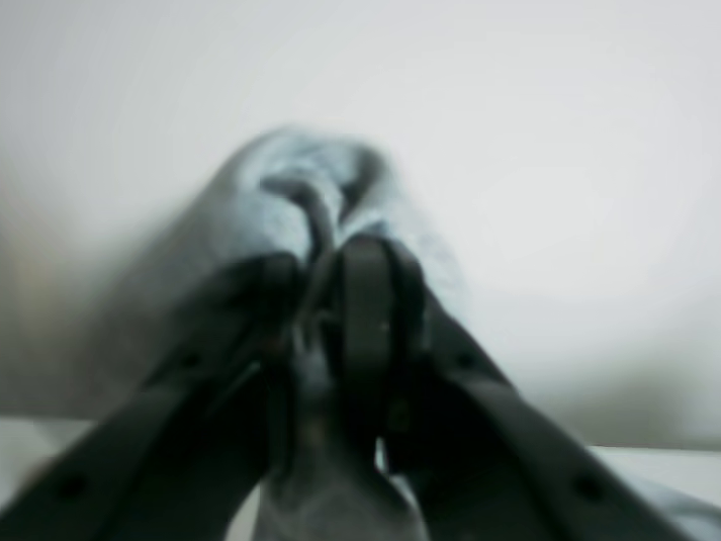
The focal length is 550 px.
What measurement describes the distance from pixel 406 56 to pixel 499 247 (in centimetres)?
20.4

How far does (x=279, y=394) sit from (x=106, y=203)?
45.6cm

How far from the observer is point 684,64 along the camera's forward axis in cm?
48.2

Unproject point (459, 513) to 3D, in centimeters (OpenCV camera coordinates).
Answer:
(1.5, 3.7, 8.1)

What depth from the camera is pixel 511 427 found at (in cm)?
7.1

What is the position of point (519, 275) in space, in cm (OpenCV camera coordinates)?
(16.2, 0.6, 57.1)

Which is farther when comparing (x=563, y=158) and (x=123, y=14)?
(x=563, y=158)

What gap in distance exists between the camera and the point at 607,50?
47.2 centimetres

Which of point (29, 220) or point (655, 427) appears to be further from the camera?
point (655, 427)

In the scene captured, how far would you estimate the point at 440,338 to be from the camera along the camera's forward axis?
3.74 inches

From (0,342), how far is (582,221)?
1.982 ft

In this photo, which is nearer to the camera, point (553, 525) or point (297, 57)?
point (553, 525)

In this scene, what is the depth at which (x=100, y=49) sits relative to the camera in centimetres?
43.0

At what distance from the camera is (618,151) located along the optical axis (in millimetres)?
514

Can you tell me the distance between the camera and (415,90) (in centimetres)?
47.1

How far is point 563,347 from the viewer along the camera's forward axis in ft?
2.043

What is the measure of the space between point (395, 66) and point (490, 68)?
3.11 inches
